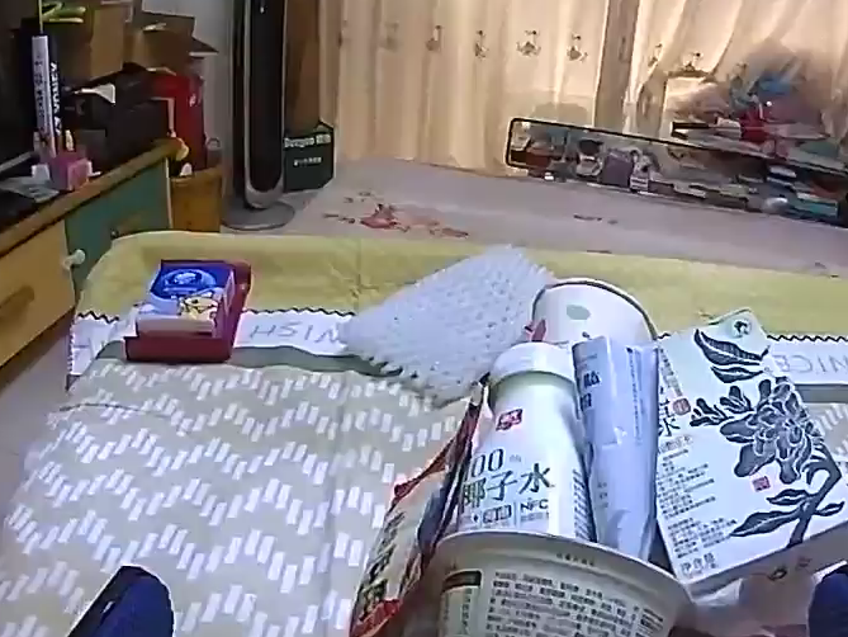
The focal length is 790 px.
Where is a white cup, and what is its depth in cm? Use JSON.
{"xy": [588, 316], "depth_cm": 45.0}
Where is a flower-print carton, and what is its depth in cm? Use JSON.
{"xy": [753, 467], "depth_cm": 29.8}
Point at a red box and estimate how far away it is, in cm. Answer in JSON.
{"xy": [169, 347], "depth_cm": 47.3}
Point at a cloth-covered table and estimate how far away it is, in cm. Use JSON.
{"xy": [259, 491], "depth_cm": 38.4}
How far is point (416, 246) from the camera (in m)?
0.60
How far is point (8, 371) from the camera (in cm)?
169.4
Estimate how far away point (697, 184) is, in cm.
262.9
